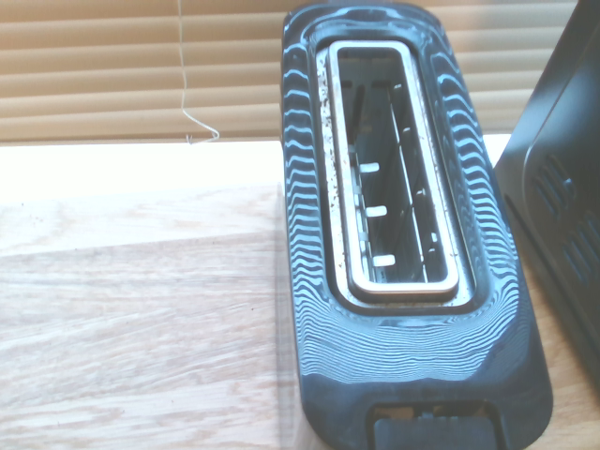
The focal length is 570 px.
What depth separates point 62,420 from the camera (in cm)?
30.2

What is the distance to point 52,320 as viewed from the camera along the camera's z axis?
13.14 inches

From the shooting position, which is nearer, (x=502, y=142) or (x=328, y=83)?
(x=328, y=83)

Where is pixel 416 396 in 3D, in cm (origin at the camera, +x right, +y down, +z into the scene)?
(3.5, 5.3, 17.1)

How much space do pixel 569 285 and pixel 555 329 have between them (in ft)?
0.122

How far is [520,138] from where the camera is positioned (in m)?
0.351

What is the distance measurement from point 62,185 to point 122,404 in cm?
16.7

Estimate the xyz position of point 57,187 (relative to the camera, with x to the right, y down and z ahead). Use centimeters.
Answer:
(-16.8, -2.3, 39.6)

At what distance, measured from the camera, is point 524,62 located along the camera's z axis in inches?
17.52

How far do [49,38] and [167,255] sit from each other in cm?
16.7

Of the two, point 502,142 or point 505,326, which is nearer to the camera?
point 505,326

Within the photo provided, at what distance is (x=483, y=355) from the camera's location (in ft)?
0.589

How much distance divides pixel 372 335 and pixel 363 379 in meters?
0.015

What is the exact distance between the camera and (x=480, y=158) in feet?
0.754

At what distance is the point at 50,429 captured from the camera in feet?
0.982

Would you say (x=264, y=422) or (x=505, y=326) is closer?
(x=505, y=326)

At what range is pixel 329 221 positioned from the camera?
0.683ft

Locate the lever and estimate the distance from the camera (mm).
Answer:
(433, 433), 166 mm
